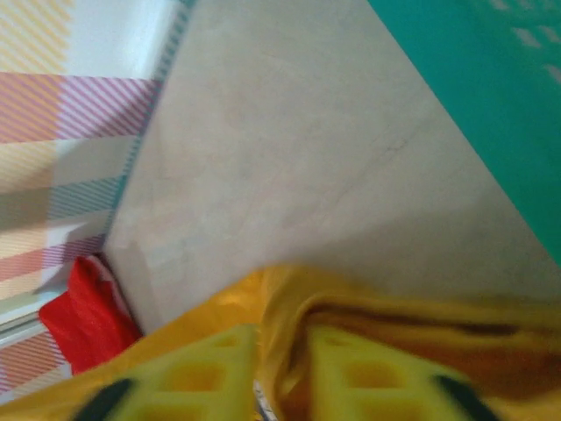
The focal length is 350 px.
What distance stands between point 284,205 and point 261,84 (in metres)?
0.089

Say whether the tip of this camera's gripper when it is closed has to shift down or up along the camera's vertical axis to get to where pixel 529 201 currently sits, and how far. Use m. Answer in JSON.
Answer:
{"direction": "up", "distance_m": 0.040}

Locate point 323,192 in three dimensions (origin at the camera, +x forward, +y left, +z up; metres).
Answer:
(0.230, -0.031, 0.013)

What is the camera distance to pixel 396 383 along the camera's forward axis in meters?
0.066

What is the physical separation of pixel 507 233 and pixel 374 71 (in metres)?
0.106

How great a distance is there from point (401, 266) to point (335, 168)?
7.1 cm

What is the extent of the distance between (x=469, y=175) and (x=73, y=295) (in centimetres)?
61.5

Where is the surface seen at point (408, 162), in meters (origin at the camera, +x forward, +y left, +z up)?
(0.186, -0.071, 0.026)

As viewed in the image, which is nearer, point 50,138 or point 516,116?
point 516,116

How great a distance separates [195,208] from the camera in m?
0.345

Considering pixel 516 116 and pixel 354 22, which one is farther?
pixel 354 22

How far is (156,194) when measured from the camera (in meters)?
0.397

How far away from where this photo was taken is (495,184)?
159mm

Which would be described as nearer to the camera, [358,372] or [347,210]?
[358,372]

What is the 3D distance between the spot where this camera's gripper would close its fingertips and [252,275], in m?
0.210

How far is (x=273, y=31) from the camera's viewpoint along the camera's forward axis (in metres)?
0.227

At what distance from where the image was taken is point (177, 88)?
1.044 feet

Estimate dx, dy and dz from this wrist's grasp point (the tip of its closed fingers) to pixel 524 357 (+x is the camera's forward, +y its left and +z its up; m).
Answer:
(0.060, -0.109, -0.030)

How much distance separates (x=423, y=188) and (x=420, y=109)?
41 mm

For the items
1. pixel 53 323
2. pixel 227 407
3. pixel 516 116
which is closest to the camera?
pixel 227 407

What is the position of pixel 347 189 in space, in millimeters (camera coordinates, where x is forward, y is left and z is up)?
(216, -45, 14)

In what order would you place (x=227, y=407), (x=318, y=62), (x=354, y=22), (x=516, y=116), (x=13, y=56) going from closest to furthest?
(x=227, y=407)
(x=516, y=116)
(x=354, y=22)
(x=318, y=62)
(x=13, y=56)

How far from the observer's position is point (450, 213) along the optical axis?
0.577ft

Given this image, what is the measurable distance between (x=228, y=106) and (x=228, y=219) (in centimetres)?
9.8

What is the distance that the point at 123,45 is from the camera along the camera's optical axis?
303mm

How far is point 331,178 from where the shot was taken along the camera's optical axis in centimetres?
22.3

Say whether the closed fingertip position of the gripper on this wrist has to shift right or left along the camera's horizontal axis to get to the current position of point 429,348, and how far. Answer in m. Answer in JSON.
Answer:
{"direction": "right", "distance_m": 0.067}
